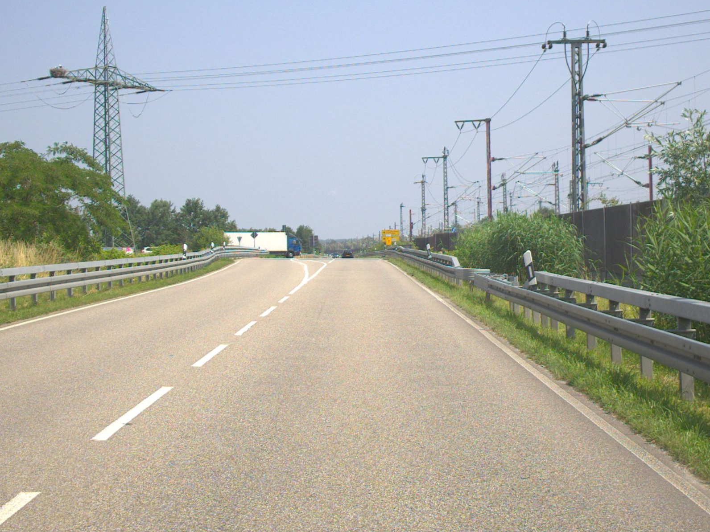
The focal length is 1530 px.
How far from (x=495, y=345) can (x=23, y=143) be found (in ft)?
93.9

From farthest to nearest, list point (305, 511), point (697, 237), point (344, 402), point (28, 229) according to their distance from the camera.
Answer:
point (28, 229) → point (697, 237) → point (344, 402) → point (305, 511)

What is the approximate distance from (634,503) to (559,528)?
3.00ft

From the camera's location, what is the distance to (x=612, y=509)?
856 centimetres

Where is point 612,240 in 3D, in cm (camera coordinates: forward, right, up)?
(5390, 909, 90)

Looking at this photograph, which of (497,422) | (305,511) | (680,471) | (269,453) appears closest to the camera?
(305,511)

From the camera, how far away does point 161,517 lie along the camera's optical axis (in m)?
8.32

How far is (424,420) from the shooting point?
12693 millimetres

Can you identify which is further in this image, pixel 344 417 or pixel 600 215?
pixel 600 215

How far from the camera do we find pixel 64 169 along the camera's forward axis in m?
45.6

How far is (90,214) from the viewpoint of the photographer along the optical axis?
48.4 m

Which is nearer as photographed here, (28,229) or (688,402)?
(688,402)

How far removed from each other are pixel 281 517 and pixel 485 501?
127 centimetres

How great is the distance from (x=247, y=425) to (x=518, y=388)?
13.2ft

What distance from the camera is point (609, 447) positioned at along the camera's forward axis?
1111cm

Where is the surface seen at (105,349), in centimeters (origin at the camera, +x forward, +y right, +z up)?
(2047, -333, -110)

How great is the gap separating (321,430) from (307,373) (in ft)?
15.9

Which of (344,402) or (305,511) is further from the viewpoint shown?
(344,402)

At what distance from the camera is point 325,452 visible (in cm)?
1077

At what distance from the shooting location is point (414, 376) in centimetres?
1683

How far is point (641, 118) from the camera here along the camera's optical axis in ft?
218

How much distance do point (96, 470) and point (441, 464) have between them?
2.28 meters

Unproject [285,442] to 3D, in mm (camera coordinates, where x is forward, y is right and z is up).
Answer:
(11454, -522, -1313)
